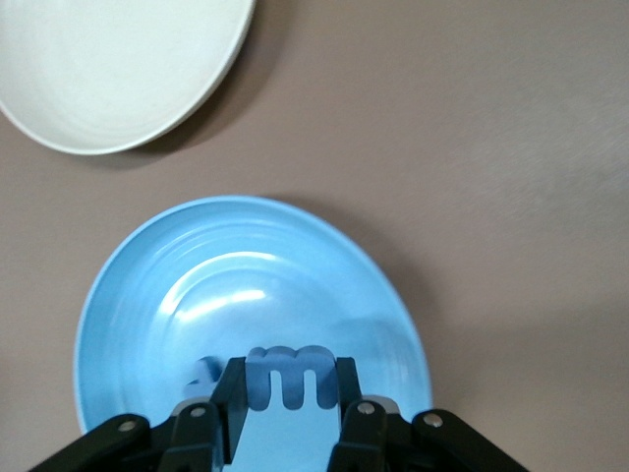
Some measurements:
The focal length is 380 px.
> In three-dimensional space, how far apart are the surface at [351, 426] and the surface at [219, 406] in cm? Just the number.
4.4
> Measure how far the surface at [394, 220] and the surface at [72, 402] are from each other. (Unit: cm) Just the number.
25.2
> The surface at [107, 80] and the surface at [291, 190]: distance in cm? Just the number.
14.9
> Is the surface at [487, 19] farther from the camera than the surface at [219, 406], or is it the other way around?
surface at [487, 19]
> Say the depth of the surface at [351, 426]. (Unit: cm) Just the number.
10.6
